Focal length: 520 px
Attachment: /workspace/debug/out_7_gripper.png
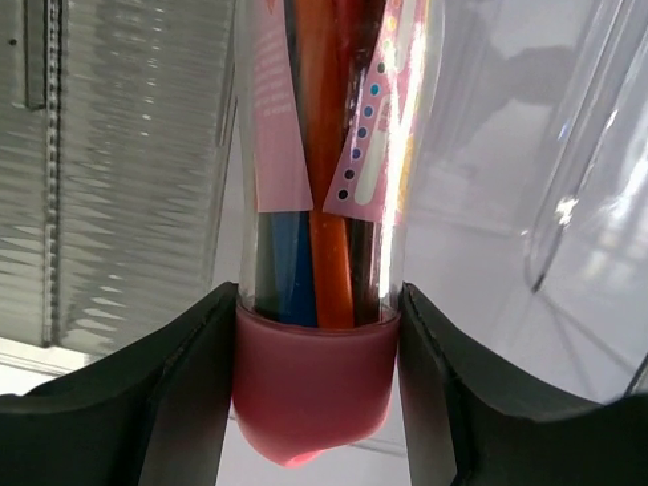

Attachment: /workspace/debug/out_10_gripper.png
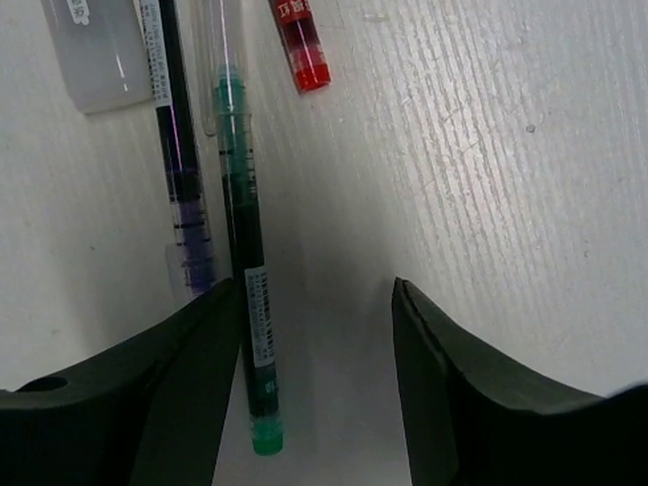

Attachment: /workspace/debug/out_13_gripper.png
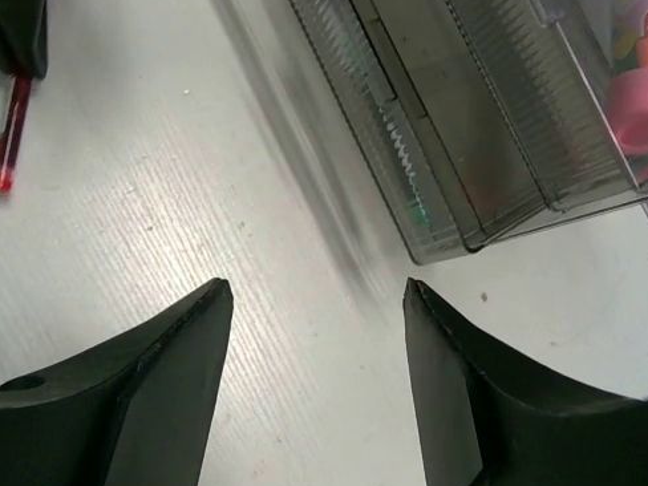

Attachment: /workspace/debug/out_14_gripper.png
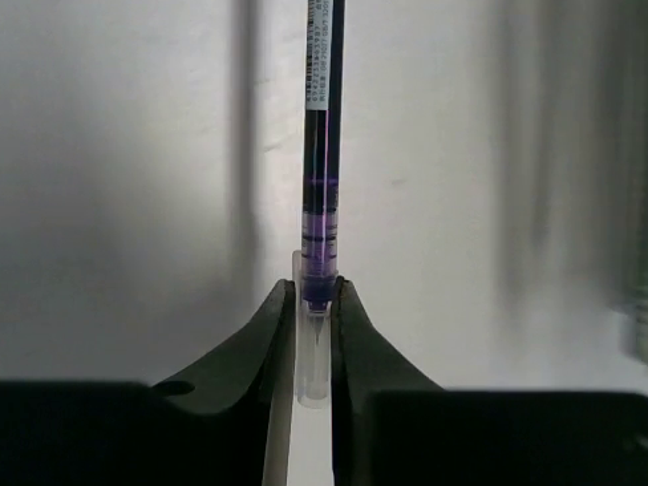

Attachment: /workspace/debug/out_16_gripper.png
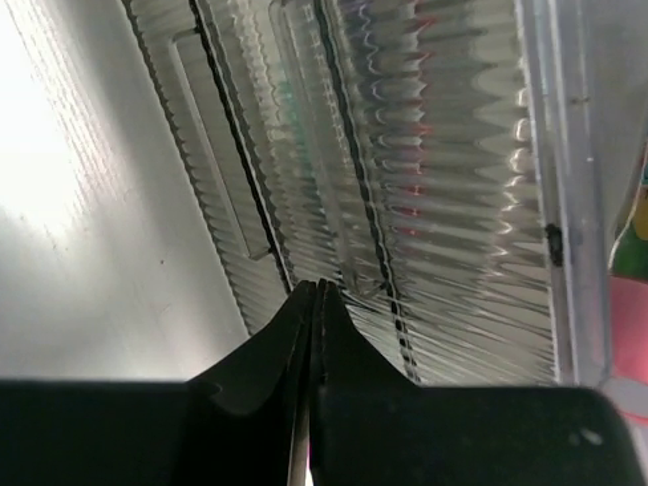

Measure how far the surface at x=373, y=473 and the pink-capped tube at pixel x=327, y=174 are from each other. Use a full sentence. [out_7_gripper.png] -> The estimated distance from the pink-capped tube at pixel x=327, y=174 to the surface at x=373, y=473 is 52.4 cm.
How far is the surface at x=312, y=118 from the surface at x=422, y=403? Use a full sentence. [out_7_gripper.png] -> The estimated distance from the surface at x=422, y=403 to the surface at x=312, y=118 is 6.0 cm.
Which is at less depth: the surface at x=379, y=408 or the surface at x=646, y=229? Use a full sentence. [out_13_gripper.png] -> When the surface at x=379, y=408 and the surface at x=646, y=229 are compared by distance to the camera, the closer is the surface at x=379, y=408.
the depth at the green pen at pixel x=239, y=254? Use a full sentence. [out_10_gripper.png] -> The distance between the lens and the green pen at pixel x=239, y=254 is 15.2 cm.
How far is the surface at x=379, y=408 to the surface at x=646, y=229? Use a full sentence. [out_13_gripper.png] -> The segment joining the surface at x=379, y=408 and the surface at x=646, y=229 has a length of 32.3 cm.
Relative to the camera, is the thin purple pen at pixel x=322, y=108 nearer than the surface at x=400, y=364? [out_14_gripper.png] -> no
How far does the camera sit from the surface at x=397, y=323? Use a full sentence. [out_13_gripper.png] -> The camera depth at the surface at x=397, y=323 is 35.0 cm.
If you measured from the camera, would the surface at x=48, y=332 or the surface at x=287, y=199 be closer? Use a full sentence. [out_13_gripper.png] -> When the surface at x=48, y=332 and the surface at x=287, y=199 are compared by distance to the camera, the closer is the surface at x=48, y=332.
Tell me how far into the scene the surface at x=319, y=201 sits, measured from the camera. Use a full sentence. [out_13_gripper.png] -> The camera is separated from the surface at x=319, y=201 by 34.5 cm.
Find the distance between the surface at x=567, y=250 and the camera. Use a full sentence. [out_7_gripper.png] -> The depth of the surface at x=567, y=250 is 34.7 cm.
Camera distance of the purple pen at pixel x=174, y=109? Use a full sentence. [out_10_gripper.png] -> The depth of the purple pen at pixel x=174, y=109 is 14.6 cm.
